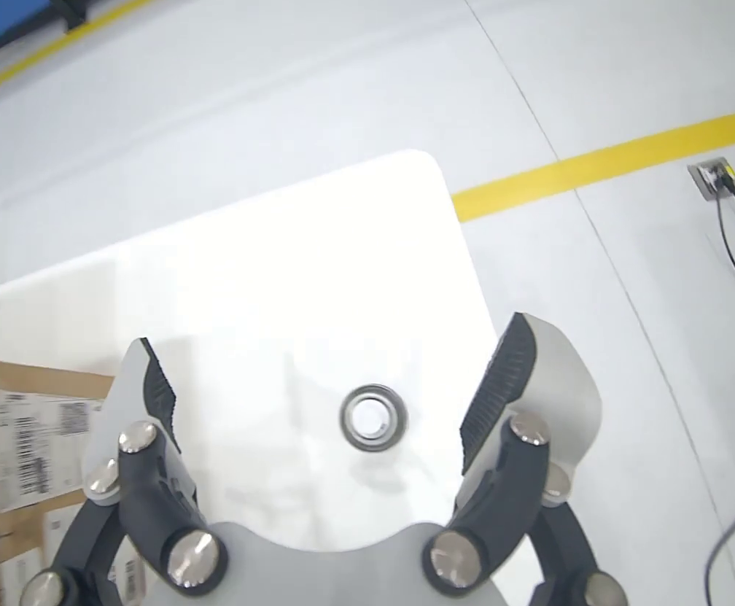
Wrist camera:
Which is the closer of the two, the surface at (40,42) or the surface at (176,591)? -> The surface at (176,591)
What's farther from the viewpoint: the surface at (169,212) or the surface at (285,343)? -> The surface at (169,212)
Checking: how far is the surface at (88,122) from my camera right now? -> 1.282 metres
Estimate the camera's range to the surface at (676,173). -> 0.909 metres
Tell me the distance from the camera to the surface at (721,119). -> 0.936 metres
